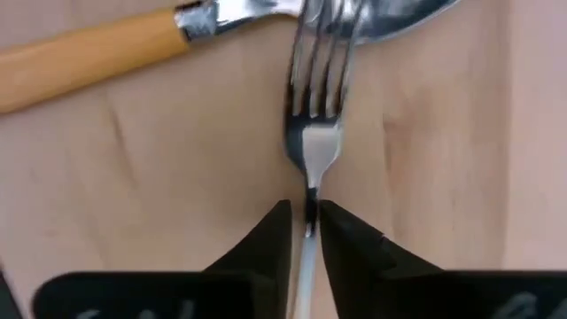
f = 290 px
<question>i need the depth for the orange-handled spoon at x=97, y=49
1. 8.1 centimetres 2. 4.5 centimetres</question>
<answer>1.</answer>
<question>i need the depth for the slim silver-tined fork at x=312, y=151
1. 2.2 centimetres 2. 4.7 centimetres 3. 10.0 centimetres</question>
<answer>3.</answer>
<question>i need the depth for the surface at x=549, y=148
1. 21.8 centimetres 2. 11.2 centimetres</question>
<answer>2.</answer>
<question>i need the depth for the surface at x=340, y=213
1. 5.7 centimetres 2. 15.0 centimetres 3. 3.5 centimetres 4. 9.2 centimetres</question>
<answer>4.</answer>
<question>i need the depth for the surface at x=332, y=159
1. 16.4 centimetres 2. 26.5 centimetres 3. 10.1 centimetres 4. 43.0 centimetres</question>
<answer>3.</answer>
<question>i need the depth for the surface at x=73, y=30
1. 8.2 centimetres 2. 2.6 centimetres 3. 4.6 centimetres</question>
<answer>1.</answer>
